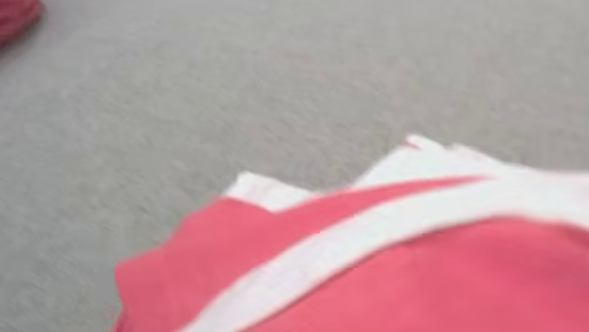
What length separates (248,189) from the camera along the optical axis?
19.9 centimetres

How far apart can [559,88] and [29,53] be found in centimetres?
30.1

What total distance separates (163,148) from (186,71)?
58 mm

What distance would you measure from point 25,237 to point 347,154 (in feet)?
0.446

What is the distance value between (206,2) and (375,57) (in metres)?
0.133

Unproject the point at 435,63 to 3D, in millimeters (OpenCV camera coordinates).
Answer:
(66, -48, 243)

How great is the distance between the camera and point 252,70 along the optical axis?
275 mm

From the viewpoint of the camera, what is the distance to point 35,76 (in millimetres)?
327

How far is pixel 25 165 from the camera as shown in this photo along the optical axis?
268 millimetres

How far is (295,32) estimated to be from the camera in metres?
0.293

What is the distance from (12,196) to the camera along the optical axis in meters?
0.255

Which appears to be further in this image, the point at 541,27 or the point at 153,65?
the point at 153,65

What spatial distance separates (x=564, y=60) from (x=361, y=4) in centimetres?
12.0

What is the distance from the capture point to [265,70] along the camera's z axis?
0.272 meters

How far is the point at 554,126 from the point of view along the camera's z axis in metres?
0.194

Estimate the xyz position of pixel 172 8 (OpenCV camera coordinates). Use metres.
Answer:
(-0.072, -0.095, 0.349)

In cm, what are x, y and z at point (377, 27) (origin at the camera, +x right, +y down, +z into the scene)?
(4.4, -7.2, 27.9)

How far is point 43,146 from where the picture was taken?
274 millimetres
